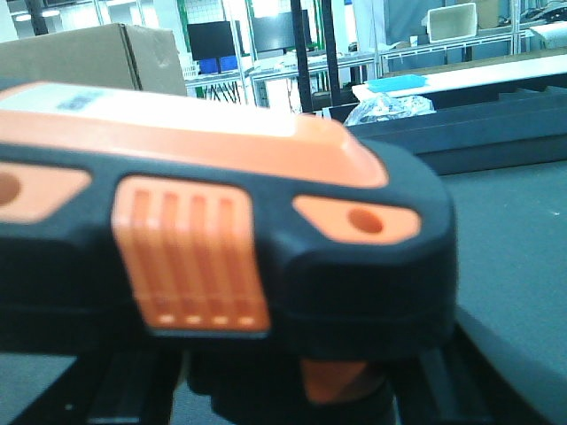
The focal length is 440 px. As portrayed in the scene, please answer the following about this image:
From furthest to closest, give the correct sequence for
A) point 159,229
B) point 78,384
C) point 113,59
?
1. point 113,59
2. point 78,384
3. point 159,229

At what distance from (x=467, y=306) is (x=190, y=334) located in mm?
365

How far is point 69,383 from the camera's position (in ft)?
0.267

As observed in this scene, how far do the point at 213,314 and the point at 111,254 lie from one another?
1.8 cm

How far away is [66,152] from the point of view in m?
0.067

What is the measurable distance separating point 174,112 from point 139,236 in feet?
0.108

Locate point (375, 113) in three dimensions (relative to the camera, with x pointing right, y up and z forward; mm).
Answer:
(292, 280, 1439)

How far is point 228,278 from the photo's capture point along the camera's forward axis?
0.064 m

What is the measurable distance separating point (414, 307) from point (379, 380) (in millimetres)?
20

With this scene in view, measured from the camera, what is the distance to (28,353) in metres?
0.068

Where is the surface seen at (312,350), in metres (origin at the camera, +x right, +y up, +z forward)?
(0.004, -0.023, 0.068)

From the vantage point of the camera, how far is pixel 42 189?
6.2 cm

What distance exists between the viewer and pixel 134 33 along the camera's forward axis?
2.361 feet

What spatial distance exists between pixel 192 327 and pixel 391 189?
0.127 feet

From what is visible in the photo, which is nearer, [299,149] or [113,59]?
[299,149]

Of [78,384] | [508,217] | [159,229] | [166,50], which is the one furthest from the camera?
[166,50]

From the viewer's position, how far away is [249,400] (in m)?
0.092

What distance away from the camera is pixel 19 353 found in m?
0.069

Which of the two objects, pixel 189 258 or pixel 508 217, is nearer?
pixel 189 258

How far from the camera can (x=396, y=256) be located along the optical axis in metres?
0.062

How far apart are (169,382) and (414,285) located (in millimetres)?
57

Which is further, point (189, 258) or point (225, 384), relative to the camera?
point (225, 384)

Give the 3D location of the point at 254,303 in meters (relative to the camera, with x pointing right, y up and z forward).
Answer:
(-0.005, -0.016, 0.066)
